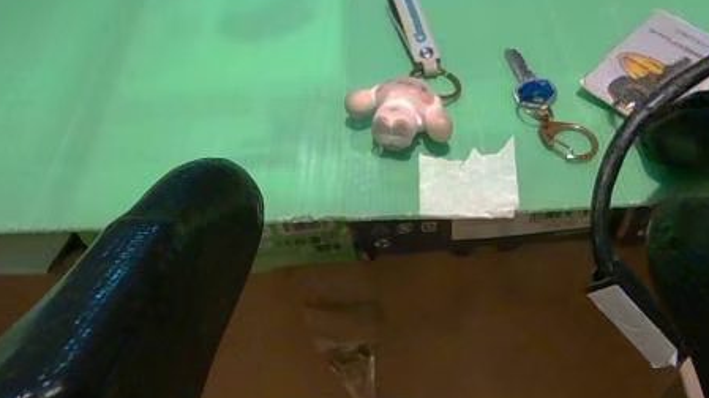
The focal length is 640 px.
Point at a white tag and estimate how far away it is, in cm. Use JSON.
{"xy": [405, 7], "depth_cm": 37.6}
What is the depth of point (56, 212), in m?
0.298
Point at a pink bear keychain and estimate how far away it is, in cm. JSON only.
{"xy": [401, 106], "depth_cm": 29.9}
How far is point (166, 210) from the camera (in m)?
0.079
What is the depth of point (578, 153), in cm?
30.5
